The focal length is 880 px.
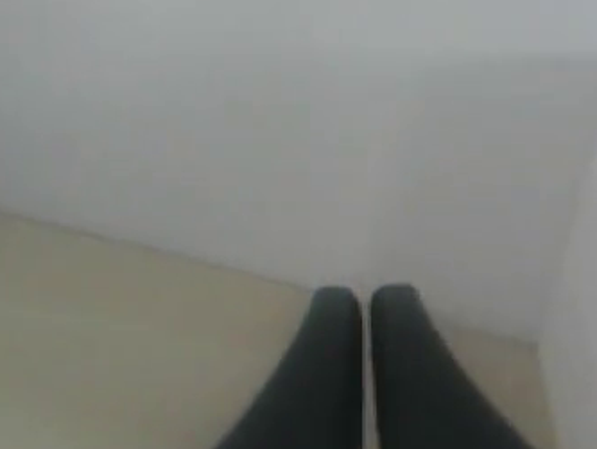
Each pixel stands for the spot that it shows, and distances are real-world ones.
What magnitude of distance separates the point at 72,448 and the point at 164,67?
0.257 metres

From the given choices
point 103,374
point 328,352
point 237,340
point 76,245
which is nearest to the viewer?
point 328,352

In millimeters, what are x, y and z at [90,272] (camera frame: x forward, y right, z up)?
(616, -139, -31)

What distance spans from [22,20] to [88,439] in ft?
0.954

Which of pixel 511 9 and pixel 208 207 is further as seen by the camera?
pixel 208 207

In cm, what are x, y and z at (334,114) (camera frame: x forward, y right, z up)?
(59.3, 2.4, 7.4)

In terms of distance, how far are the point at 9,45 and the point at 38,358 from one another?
0.728ft

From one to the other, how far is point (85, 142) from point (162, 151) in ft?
0.180

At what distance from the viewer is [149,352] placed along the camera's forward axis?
1.782 feet

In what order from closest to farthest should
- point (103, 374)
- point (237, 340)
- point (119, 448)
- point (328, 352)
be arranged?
point (328, 352) < point (119, 448) < point (103, 374) < point (237, 340)

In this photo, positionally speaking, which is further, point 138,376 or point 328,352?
point 138,376

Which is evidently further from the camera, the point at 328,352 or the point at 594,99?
the point at 594,99

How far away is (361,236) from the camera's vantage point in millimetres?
624

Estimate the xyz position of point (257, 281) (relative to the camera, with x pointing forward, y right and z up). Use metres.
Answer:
(0.653, -0.029, -0.040)

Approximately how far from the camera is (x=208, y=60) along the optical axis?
0.592 m

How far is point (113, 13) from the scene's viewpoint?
589 mm

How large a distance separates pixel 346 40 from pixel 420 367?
497mm

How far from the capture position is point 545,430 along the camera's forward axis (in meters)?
0.548

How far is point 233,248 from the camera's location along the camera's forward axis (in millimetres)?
645

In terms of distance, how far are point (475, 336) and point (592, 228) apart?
0.135 m

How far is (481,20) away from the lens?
0.553 meters

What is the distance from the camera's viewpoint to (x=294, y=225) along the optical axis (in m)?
0.630

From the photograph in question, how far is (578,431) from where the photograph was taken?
19.79 inches
